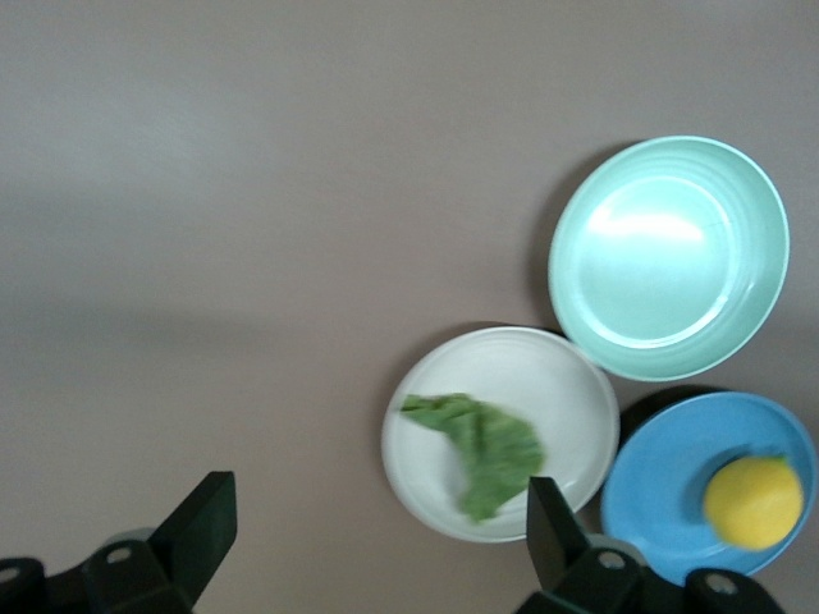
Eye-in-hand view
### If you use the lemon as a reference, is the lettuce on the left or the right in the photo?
Left

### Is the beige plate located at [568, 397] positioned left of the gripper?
No

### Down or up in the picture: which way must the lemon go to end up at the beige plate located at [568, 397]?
Up

